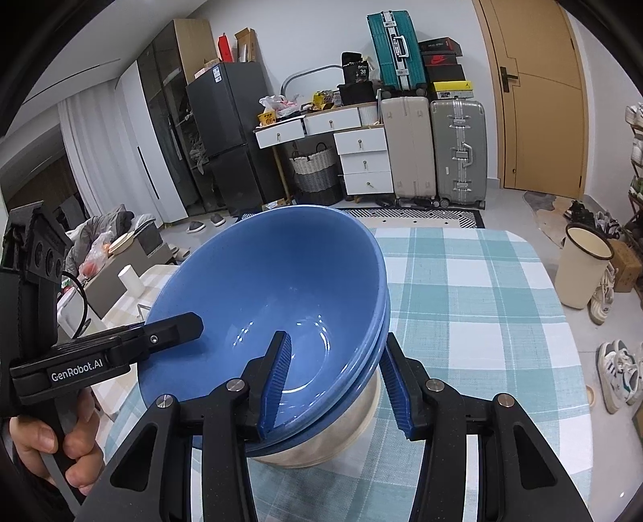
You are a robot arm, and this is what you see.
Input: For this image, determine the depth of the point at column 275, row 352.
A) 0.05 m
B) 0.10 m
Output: B) 0.10 m
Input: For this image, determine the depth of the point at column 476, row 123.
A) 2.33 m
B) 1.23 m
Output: B) 1.23 m
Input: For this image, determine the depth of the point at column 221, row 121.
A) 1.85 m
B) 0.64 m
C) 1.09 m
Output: A) 1.85 m
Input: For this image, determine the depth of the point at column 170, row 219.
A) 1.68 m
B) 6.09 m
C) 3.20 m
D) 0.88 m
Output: C) 3.20 m
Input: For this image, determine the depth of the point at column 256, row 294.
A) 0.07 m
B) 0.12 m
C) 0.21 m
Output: C) 0.21 m
